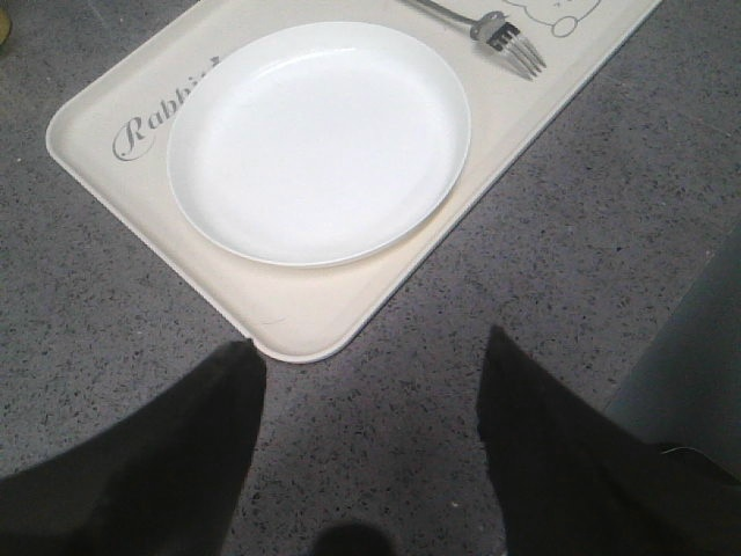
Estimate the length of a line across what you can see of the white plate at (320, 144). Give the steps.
True size ≈ 18.4 cm
Edge pixels: (169, 144), (468, 144)
Size in pixels = 468 - 169 = 299 px
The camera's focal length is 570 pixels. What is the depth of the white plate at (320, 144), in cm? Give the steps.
Depth = focal length * true size / size in pixels = 570 * 18.4 / 299 = 35.1 cm
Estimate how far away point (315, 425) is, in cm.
28.1
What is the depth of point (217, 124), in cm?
37.4
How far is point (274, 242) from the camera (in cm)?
32.8
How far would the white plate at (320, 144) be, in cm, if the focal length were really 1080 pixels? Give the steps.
Depth = focal length * true size / size in pixels = 1080 * 18.4 / 299 = 66.5 cm
